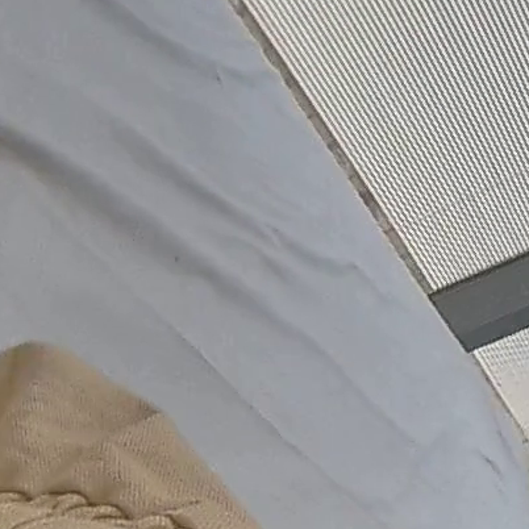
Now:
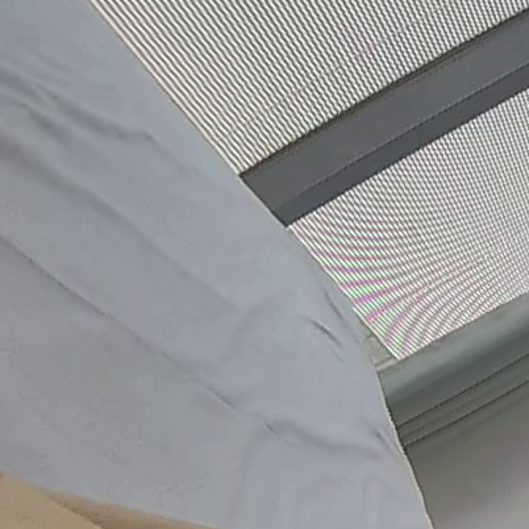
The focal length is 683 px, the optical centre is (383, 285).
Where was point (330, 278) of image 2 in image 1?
[507, 409]
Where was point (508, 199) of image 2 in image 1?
out of view
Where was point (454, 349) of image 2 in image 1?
out of view
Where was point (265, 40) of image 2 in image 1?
[471, 174]
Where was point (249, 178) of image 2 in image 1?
[440, 300]
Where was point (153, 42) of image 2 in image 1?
[365, 165]
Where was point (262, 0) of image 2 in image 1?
[473, 137]
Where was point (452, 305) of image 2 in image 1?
out of view
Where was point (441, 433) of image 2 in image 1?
out of view
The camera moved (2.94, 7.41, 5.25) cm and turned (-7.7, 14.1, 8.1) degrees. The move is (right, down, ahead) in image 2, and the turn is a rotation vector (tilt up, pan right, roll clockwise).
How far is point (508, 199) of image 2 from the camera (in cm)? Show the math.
In image 1: out of view, so can't triangulate
Estimated depth ≈ 177.3 cm
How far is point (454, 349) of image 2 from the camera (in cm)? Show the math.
In image 1: out of view, so can't triangulate
Estimated depth ≈ 197.5 cm
